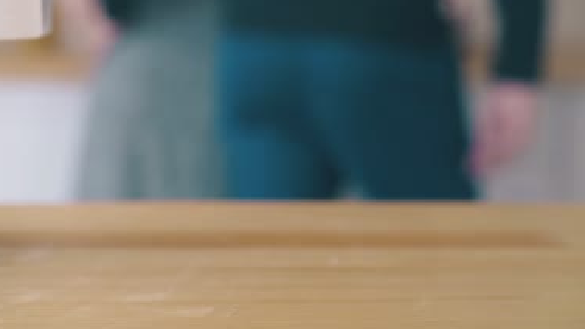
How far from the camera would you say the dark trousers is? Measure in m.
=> 2.43m
